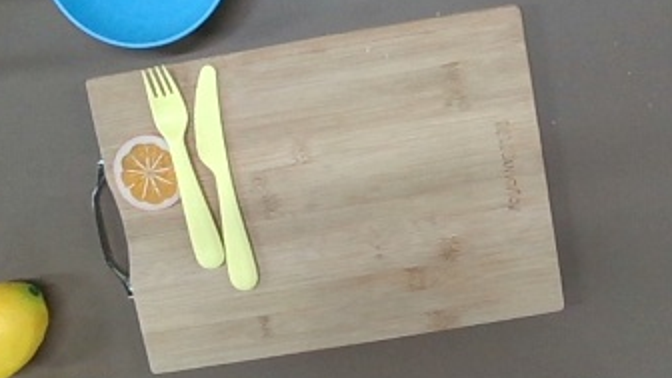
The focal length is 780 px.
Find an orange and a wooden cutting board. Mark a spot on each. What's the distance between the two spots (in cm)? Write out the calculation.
Orange: pixel (141, 169), depth ≈ 58.4 cm
Wooden cutting board: pixel (385, 151), depth ≈ 58.3 cm
Offset in the image plane ≈ 18.5 cm
Depth offset = 58.4 − 58.3 = 0.1 cm
Total distance = √(offset in the image plane² + depth offset²) = √(18.5² + 0.1²) = 18.5 cm
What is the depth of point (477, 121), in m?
0.580
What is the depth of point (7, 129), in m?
0.599
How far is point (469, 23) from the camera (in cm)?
57.2
